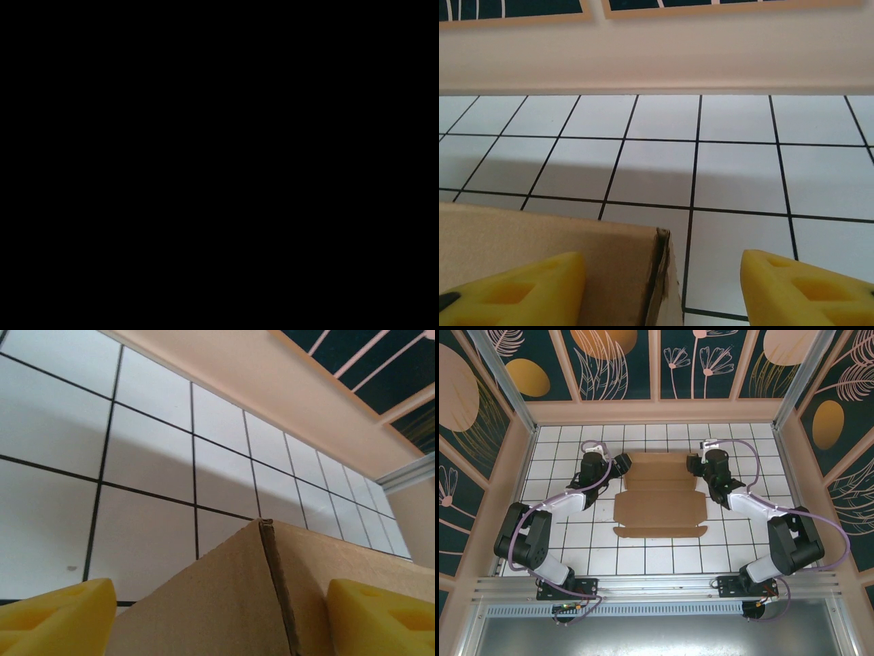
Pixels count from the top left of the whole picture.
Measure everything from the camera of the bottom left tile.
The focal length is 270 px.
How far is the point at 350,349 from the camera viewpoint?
40.3 centimetres

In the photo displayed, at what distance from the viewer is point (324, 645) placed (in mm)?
80

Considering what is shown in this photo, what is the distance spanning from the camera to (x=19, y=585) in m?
0.172

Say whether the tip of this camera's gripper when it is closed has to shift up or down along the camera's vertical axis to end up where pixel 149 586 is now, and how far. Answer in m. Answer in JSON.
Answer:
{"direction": "down", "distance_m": 0.042}

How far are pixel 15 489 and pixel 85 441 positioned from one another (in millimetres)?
72

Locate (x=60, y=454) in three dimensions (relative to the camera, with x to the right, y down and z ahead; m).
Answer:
(-0.131, -0.034, 0.225)

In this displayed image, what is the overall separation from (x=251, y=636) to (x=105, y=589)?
0.050 m

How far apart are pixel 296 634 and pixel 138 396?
29.9 cm

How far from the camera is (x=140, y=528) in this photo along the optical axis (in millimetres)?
240

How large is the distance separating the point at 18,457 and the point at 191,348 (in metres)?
0.276

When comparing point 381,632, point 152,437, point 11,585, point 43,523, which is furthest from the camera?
point 152,437

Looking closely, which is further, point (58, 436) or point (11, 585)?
point (58, 436)

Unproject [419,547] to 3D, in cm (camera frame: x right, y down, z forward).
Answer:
(50.9, 13.1, 66.5)

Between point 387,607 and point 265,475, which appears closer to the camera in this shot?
point 387,607

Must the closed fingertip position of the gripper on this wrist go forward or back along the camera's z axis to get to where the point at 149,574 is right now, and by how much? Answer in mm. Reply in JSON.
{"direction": "forward", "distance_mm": 134}

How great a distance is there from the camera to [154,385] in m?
0.332

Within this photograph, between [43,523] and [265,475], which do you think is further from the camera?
[265,475]

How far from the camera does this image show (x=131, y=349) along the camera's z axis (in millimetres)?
337

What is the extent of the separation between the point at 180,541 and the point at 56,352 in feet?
0.735

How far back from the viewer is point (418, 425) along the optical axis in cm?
57.0

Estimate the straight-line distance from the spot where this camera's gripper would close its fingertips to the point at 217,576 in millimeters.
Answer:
16

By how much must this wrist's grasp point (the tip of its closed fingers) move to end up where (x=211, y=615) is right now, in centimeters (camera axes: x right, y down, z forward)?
(-0.3, 1.3, 1.0)

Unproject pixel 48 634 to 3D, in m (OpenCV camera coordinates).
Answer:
(-0.038, 0.032, 0.060)

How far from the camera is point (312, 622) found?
8.3cm

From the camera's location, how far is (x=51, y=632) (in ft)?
0.200

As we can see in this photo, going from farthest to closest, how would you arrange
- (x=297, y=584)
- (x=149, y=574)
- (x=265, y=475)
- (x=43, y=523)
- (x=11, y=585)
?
1. (x=265, y=475)
2. (x=149, y=574)
3. (x=43, y=523)
4. (x=11, y=585)
5. (x=297, y=584)

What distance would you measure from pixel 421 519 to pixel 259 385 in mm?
565
